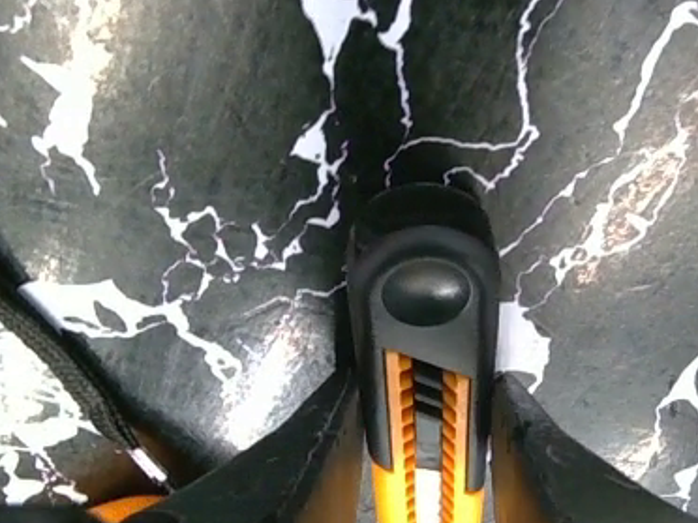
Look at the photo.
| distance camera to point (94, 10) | 106mm |
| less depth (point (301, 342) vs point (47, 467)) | point (301, 342) |
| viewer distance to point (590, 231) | 127mm |
